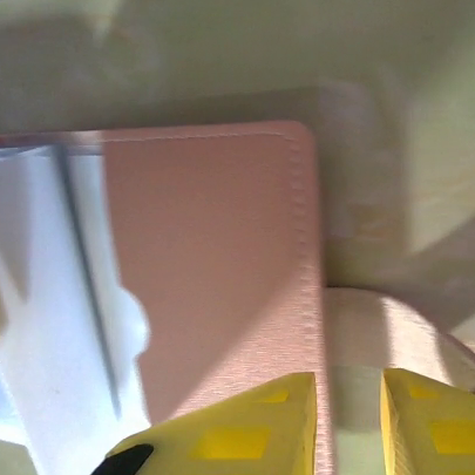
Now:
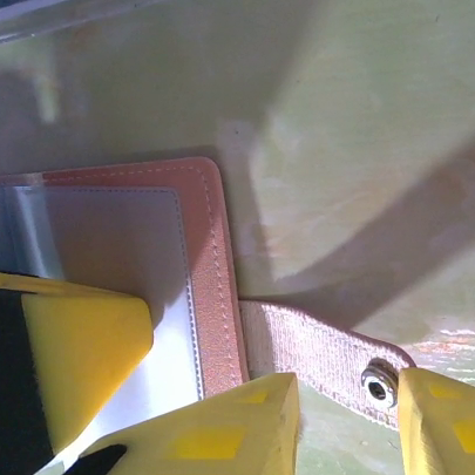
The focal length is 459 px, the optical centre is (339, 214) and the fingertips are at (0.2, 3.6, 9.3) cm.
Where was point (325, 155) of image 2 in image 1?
[447, 127]
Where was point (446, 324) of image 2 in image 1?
out of view
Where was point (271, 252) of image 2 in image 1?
[372, 236]
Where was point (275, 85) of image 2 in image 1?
[391, 41]
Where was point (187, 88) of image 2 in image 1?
[282, 41]
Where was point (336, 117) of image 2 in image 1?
[464, 84]
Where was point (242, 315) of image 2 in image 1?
[329, 305]
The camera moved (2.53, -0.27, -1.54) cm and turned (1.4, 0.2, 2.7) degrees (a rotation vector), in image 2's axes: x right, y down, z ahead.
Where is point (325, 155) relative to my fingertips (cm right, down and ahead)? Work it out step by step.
Same point in image 1: (447, 127)
Lens distortion: small
Without the rotation = (447, 127) rotated by (-1.4, -0.2, -2.7) degrees = (441, 134)
Parallax in x = 441 - 325 = 116 px
Pixels from centre = 441 - 339 = 102 px
Depth = (focal length × move right - pixels from centre × move ahead) / parallax = (459 × 2.53 - 102 × (-1.54)) / 116 = (1161.27 - (-157.08)) / 116 = 1318.35 / 116 = 11.4 cm
Right of the camera = (x - centre x) × depth / focal length = (325 - 339) × 11.4 / 459 = -0.3 cm
Down from the camera = (y - centre y) × depth / focal length = (155 - 214) × 11.4 / 459 = -1.5 cm
Offset = (right, down, depth) - fingertips = (-0.3, -1.5, 11.4) - (0.2, 3.6, 9.3) = (-0.5, -5.1, 2.1) cm
Between the fingers? no
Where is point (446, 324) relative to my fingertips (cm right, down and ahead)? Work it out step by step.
Same point in image 1: out of view, so can't triangulate
Depth by eye ≈ 11.4 cm
Right of the camera = (x - centre x) × depth / focal length = (446 - 339) × 11.4 / 459 = 2.7 cm
Down from the camera = (y - centre y) × depth / focal length = (324 - 214) × 11.4 / 459 = 2.7 cm
Offset = (right, down, depth) - fingertips = (2.7, 2.7, 11.4) - (0.2, 3.6, 9.3) = (2.5, -0.9, 2.1) cm
Between the fingers? no
